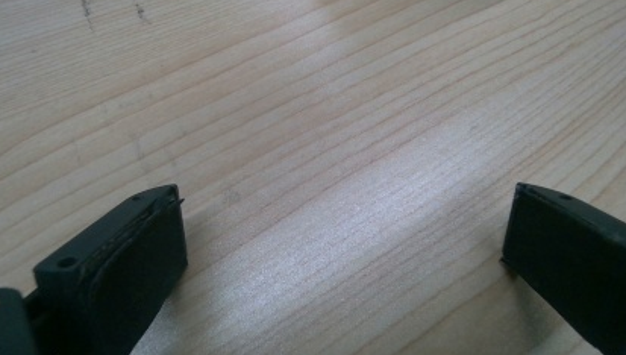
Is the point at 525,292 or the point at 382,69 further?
the point at 382,69

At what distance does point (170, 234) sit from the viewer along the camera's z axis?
0.079 metres

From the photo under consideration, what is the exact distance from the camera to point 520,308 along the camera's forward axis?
0.090 meters

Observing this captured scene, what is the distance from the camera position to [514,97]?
12.3cm

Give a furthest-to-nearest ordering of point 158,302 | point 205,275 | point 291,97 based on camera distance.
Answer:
point 291,97
point 205,275
point 158,302

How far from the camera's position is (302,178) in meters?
0.108

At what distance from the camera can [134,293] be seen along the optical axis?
6.5 centimetres

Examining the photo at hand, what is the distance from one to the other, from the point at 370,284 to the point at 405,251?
0.048 feet

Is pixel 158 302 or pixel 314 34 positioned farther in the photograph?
pixel 314 34

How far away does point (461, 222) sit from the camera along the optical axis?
102mm

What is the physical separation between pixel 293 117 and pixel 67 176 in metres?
0.079

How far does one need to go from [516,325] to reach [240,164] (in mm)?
93

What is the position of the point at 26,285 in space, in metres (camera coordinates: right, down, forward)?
(-0.083, 0.031, 0.093)

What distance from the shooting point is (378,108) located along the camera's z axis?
0.121 meters

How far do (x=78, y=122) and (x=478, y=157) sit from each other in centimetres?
14.3

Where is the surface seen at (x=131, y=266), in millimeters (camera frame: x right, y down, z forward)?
(-36, 18, 64)

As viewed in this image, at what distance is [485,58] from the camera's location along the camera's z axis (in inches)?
5.20

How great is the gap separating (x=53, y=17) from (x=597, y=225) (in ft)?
0.669

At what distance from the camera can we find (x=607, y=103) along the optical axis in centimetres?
12.2

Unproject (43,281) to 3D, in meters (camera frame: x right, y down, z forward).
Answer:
(-0.043, 0.017, 0.052)

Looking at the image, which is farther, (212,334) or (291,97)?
(291,97)

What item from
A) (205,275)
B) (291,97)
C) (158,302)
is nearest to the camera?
(158,302)

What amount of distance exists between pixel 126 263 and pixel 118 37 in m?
0.116
